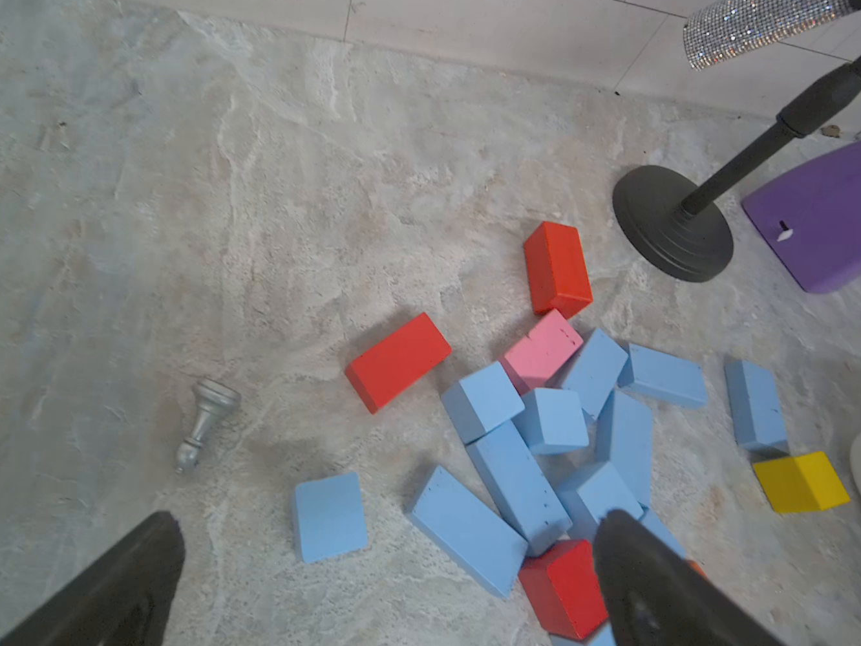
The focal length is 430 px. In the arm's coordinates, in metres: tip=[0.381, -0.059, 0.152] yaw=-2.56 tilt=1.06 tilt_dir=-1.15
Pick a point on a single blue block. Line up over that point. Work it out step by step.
Single blue block: at (328, 516)
Spot straight below the gripper: (324, 548)
Offset right in the picture ≈ 0.001 m
Offset up in the picture ≈ 0.011 m
Picture right, in the arm's axes = (cos(yaw), sin(yaw)) = (cos(-2.56), sin(-2.56)) = (-0.836, -0.549)
Picture up, in the arm's axes = (-sin(yaw), cos(yaw)) = (0.549, -0.836)
Move = offset right × picture right + offset up × picture up = 0.001 × (-0.836, -0.549) + 0.011 × (0.549, -0.836) = (0.005, -0.010) m
Goal = tip + move = (0.381, -0.059) + (0.005, -0.010) = (0.386, -0.069) m
Distance to move = √(0.005² + (-0.010)²) = 0.011 m
Lined up already (within 0.02 m)? 0.011 < 0.02, so yes
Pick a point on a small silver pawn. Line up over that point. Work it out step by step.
Small silver pawn: at (205, 423)
Spot straight below the gripper: (324, 548)
Offset right in the picture ≈ -0.058 m
Offset up in the picture ≈ 0.049 m
Picture right, in the arm's axes = (cos(yaw), sin(yaw)) = (cos(-2.56), sin(-2.56)) = (-0.836, -0.549)
Picture up, in the arm's axes = (-sin(yaw), cos(yaw)) = (0.549, -0.836)
Move = offset right × picture right + offset up × picture up = -0.058 × (-0.836, -0.549) + 0.049 × (0.549, -0.836) = (0.075, -0.009) m
Goal = tip + move = (0.381, -0.059) + (0.075, -0.009) = (0.456, -0.068) m
Distance to move = √(0.075² + (-0.009)²) = 0.076 m
Lined up already (within 0.02 m)? 0.076 ≥ 0.02, so no
